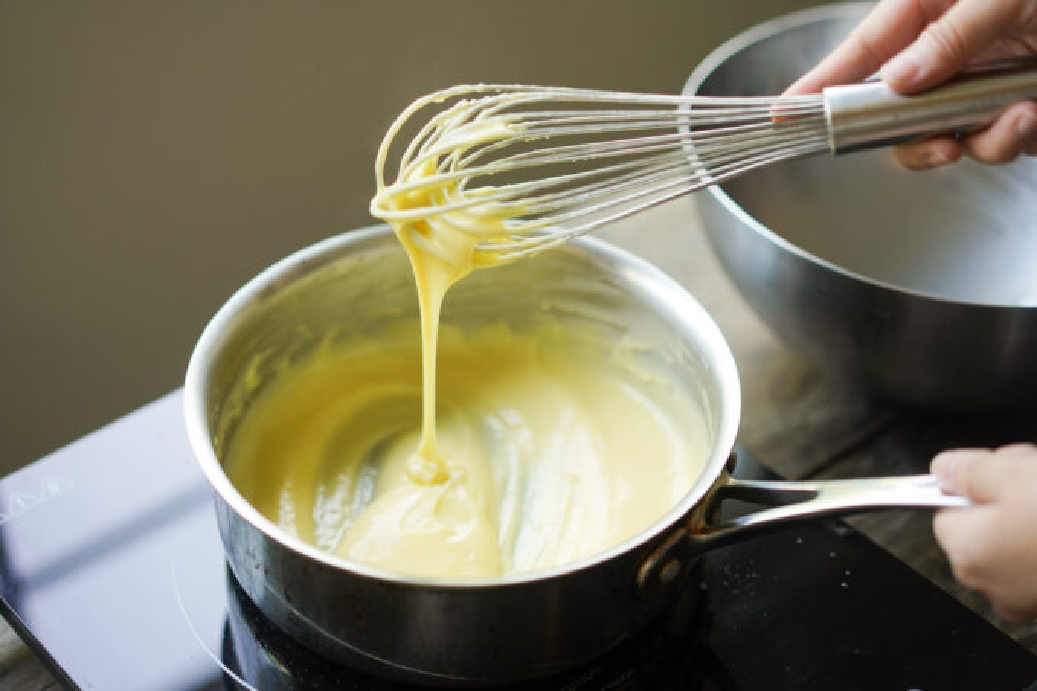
What depth does the camera see the saucepan handle at pixel (781, 516) at? Roughly is fine. Say it as you would aloud. five hundred forty-two millimetres
